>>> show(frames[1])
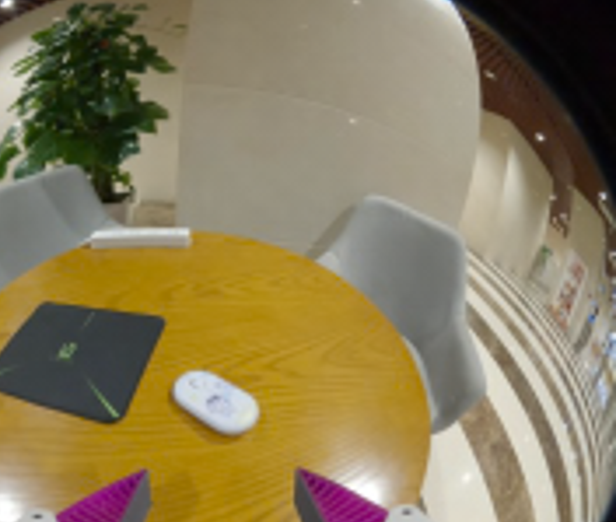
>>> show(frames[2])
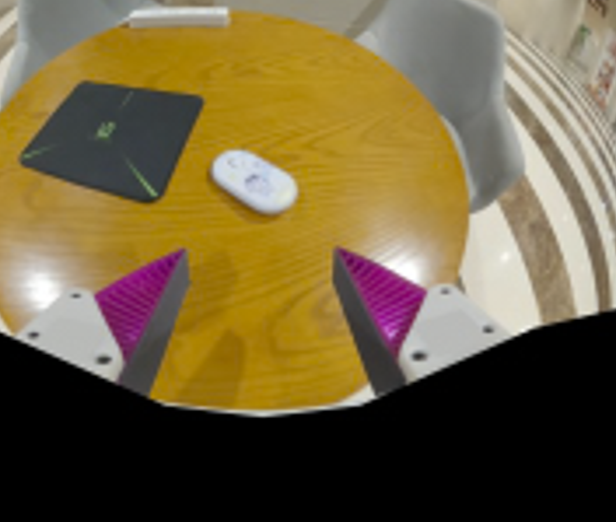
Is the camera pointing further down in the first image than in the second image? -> no
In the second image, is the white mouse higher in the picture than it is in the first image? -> yes
